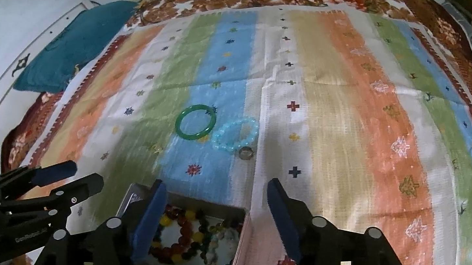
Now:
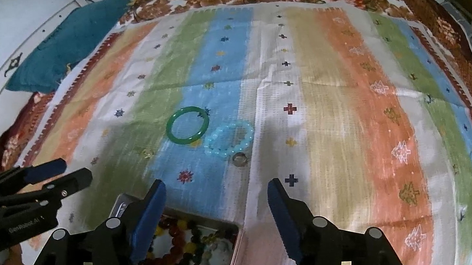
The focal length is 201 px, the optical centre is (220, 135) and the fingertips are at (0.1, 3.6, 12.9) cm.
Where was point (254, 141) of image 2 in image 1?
[260, 136]
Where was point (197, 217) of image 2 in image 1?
[206, 204]
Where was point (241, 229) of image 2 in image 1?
[247, 219]
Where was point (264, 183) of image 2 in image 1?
[268, 175]
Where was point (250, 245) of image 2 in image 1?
[255, 234]
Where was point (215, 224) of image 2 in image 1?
[222, 214]
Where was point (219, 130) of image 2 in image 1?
[226, 126]
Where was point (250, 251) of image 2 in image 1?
[255, 240]
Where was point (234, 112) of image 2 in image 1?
[240, 110]
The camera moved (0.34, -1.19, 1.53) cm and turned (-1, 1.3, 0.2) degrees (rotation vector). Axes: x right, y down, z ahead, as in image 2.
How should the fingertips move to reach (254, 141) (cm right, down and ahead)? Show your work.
Same point in image 1: (260, 136)
Lens distortion: small
Corrected for the turn = (260, 136) rotated by (1, -1.3, -0.2) degrees = (255, 132)
Parallax in y = 132 − 141 = -9 px, too small to triangulate
Depth by eye ≈ 27.7 cm
Right of the camera ≈ 4.9 cm
Down from the camera ≈ 0.7 cm
From the fingertips = (right, down, depth) − fingertips = (4.9, 0.7, 27.7) − (0.1, 3.6, 12.9) = (4.8, -2.9, 14.8) cm
If I closed now, would that point be between the fingertips? no
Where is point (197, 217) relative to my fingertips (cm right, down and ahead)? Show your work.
Same point in image 1: (206, 204)
Lens distortion: too large to triangulate
Depth by eye ≈ 18.3 cm
Right of the camera ≈ -2.1 cm
Down from the camera ≈ 8.0 cm
From the fingertips = (right, down, depth) − fingertips = (-2.1, 8.0, 18.3) − (0.1, 3.6, 12.9) = (-2.2, 4.4, 5.4) cm
If I closed now, would that point be between the fingertips? no
